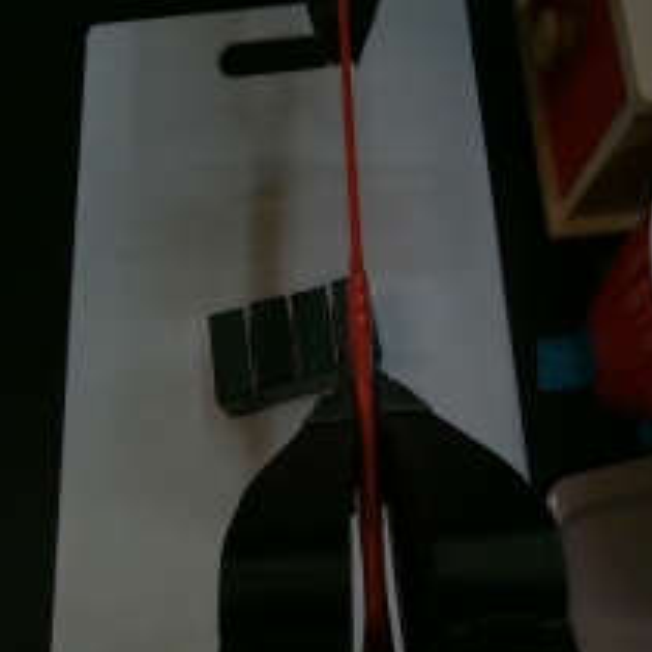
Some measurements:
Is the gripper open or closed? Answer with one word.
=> Closed
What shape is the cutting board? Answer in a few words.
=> Rectangle with rounded corners
Report the depth value at the white board @ column 163, row 231. (Unit: centimetres)
=> Approximately 33.1 centimetres
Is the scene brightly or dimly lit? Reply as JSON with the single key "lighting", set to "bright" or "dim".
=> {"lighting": "dim"}
which one is more distant the spot at column 336, row 634 or the spot @ column 277, row 355
=> The spot @ column 277, row 355
What depth would a depth sensor at the camera report for the wooden box @ column 650, row 57? (Unit: centimetres)
=> Approximately 21.9 centimetres
